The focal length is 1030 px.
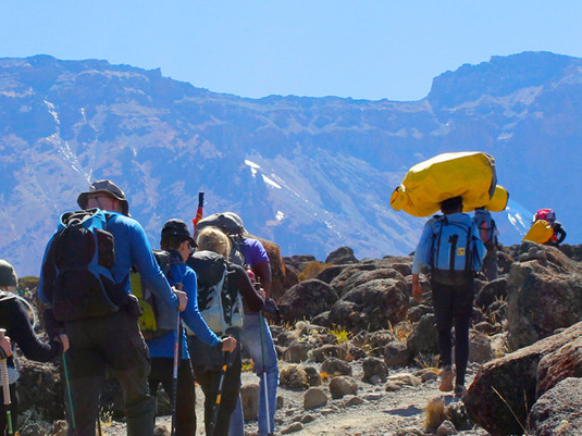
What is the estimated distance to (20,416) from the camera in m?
11.1

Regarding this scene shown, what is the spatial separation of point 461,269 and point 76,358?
3732 millimetres

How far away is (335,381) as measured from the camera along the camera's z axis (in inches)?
428

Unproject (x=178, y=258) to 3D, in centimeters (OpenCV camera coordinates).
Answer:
(-80, 29, 727)

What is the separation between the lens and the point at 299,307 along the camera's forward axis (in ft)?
61.8

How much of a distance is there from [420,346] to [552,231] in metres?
14.1

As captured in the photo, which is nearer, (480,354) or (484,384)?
(484,384)

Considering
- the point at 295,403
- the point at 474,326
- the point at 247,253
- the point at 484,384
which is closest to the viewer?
the point at 484,384

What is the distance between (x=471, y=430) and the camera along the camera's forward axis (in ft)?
23.7

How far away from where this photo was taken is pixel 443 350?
29.7 ft

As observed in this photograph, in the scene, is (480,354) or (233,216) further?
(480,354)

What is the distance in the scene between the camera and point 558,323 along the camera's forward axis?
1177 cm

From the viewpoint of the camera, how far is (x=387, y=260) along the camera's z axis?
87.8 feet

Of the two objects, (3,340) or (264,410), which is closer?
(3,340)

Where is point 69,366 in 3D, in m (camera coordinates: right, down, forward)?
(-1.36, 0.91, 6.24)

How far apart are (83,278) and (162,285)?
590 mm

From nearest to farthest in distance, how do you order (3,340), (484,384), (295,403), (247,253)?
(3,340) → (484,384) → (247,253) → (295,403)

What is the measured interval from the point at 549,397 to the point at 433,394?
14.2 ft

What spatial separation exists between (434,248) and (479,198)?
43.3 inches

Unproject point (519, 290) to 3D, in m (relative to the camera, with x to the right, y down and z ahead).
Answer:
(2.63, 0.84, 12.19)

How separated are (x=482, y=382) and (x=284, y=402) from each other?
4426mm

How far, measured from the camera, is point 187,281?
279 inches

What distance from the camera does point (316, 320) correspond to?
17.5 metres
